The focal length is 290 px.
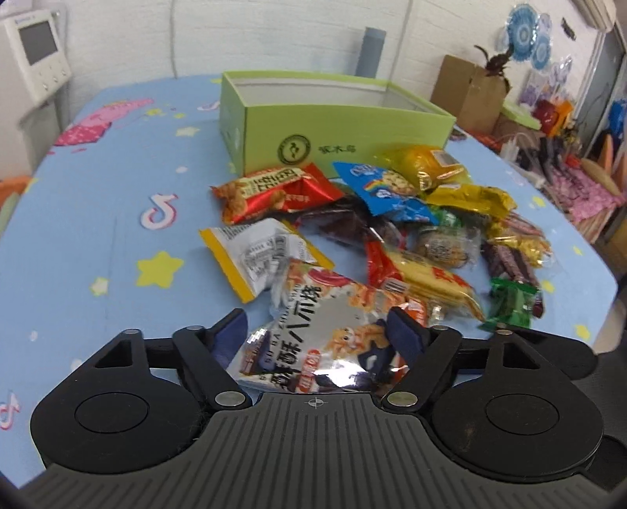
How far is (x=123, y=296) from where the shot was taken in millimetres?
177

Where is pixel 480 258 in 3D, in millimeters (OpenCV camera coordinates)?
(173, 14, 281)

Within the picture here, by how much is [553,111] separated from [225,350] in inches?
75.20

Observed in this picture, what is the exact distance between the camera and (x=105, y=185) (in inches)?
10.18

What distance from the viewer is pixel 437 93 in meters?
0.911

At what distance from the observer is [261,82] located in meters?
0.354

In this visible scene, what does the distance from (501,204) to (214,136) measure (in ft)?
1.187

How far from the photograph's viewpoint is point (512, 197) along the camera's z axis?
42.0 centimetres

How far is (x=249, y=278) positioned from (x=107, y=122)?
0.441 m

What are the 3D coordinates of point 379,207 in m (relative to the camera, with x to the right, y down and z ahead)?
(0.045, -0.029, 0.219)

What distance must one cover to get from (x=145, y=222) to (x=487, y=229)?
354 millimetres

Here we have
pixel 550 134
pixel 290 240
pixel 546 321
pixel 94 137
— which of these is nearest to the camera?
pixel 290 240

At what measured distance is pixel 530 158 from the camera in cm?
72.0

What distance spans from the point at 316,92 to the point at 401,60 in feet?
2.000

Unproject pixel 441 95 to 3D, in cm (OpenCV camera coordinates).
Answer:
(44.1, -54.5, 90.1)

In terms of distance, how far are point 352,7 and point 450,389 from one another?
89.9 cm

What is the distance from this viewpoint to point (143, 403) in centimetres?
5.2

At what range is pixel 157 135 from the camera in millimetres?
352

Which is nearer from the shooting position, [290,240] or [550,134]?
[290,240]

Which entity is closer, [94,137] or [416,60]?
[94,137]

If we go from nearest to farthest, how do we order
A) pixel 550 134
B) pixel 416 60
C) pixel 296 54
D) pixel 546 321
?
pixel 546 321, pixel 296 54, pixel 416 60, pixel 550 134

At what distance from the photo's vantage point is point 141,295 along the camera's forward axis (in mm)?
182
